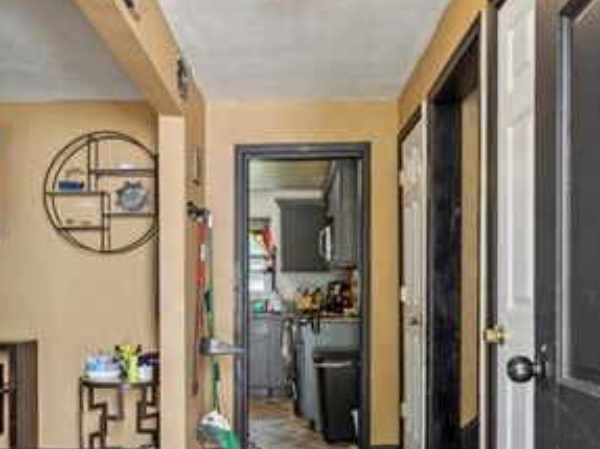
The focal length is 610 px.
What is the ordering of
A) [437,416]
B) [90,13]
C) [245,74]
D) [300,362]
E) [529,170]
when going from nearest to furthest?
[529,170]
[90,13]
[437,416]
[245,74]
[300,362]

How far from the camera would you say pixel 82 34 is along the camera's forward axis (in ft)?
10.2

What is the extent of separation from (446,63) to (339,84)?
1.06 m

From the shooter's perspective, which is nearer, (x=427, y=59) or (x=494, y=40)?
(x=494, y=40)

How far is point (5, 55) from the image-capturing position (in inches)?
133

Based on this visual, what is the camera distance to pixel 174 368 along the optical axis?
319cm

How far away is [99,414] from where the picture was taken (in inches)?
149

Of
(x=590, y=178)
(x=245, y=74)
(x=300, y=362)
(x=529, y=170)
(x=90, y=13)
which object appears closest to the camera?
(x=590, y=178)

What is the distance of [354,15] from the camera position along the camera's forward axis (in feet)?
9.35

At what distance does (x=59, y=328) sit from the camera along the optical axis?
3.93 metres

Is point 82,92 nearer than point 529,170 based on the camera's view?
No

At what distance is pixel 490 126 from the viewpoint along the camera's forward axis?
7.22 ft

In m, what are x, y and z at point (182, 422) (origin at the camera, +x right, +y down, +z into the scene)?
(-0.62, 1.06, 3.16)

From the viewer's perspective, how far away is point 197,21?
291 centimetres

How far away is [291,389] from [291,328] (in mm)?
636

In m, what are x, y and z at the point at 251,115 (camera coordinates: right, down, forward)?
(-0.31, -0.69, 4.07)

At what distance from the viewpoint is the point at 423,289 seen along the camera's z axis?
315 centimetres

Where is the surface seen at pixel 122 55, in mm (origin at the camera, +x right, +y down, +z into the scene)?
(-706, -662, 2529)

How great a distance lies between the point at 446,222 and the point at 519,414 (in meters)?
1.34

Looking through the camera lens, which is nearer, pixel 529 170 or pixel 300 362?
pixel 529 170

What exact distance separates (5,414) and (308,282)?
4015 millimetres

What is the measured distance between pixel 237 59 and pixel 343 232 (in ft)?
6.23

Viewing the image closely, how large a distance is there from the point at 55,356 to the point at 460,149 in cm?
281
